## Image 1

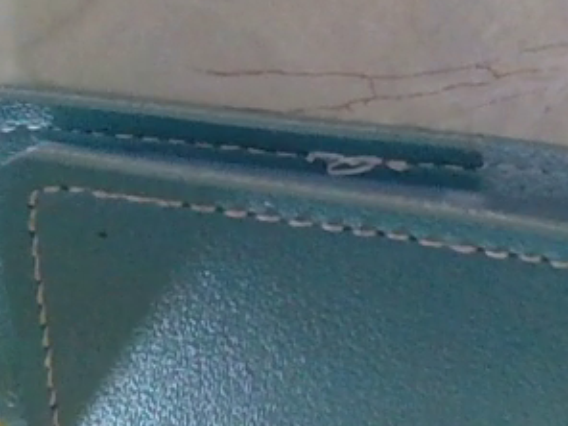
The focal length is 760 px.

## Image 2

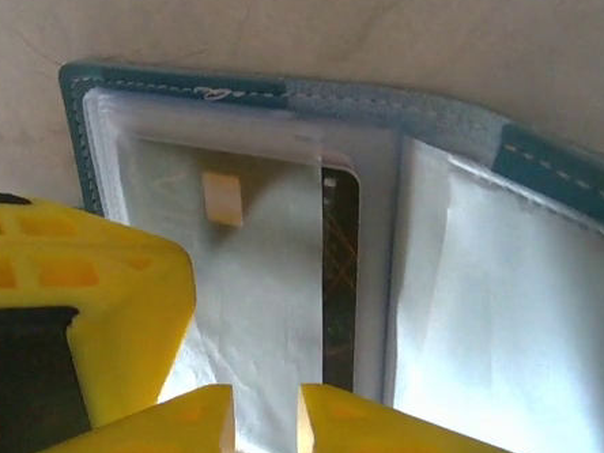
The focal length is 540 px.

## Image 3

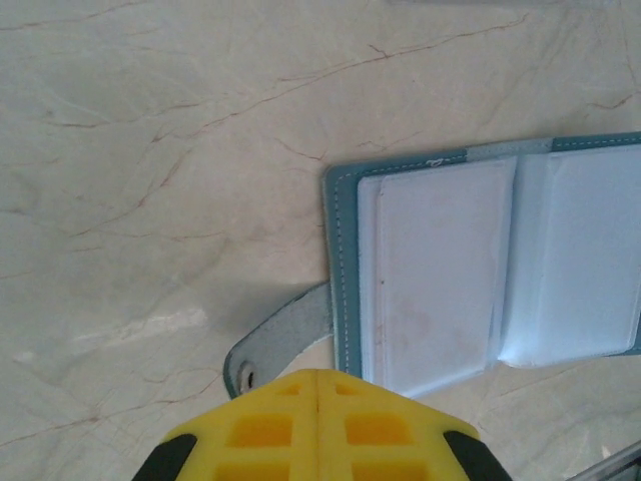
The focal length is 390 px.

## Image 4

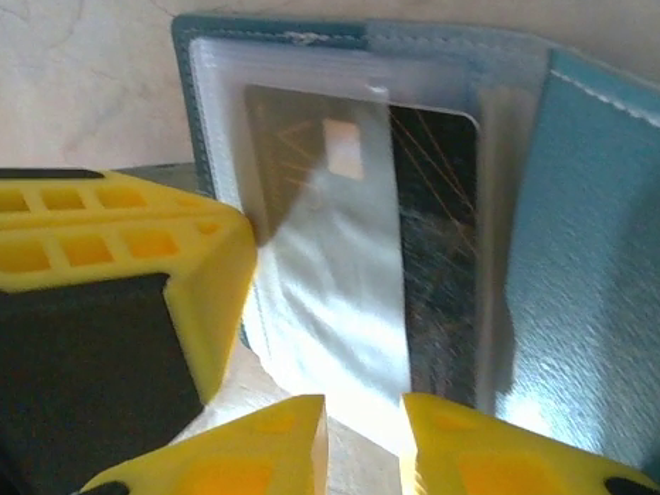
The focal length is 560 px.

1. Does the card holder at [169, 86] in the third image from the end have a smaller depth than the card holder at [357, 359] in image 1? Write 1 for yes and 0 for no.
0
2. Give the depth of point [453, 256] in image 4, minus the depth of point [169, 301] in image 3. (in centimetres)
-2.0 centimeters
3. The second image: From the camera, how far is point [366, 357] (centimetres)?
approx. 11.2 centimeters
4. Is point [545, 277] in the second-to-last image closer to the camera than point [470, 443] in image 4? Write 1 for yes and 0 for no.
0
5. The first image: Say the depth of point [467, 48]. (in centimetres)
approx. 7.7 centimeters
